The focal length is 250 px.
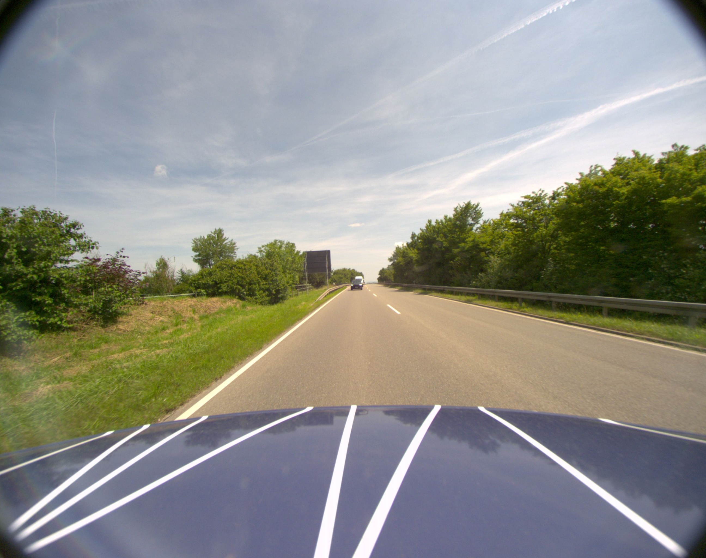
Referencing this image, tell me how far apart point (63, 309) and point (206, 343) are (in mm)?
3671

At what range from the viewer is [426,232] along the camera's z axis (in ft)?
108

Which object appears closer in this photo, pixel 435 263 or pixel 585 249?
pixel 585 249

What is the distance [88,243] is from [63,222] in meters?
0.96

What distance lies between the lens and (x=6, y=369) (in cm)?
478

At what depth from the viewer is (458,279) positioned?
25.1 metres

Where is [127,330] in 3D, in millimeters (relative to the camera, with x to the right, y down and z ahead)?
(-7154, 1519, 7823)

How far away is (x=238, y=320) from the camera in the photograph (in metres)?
11.0

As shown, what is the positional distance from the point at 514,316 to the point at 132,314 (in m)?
13.6

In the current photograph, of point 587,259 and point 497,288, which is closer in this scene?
point 587,259

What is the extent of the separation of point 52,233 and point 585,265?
61.6ft

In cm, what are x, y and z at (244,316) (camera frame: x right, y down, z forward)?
(-542, 171, 1222)

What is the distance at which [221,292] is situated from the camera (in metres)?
14.3

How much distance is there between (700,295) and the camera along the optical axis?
6920 mm

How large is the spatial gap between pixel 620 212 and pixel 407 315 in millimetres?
8762

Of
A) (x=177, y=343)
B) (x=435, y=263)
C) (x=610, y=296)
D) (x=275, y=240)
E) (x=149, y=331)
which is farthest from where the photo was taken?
(x=435, y=263)

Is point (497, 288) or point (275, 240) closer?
point (497, 288)

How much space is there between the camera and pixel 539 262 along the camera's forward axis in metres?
14.2

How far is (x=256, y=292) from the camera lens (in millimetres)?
17026

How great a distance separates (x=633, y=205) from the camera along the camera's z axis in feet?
28.7

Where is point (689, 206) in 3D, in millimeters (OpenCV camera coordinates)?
(10152, -2263, 7513)

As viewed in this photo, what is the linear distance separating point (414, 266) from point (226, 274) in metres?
34.3

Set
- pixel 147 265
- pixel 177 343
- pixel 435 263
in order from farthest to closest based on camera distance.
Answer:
1. pixel 147 265
2. pixel 435 263
3. pixel 177 343
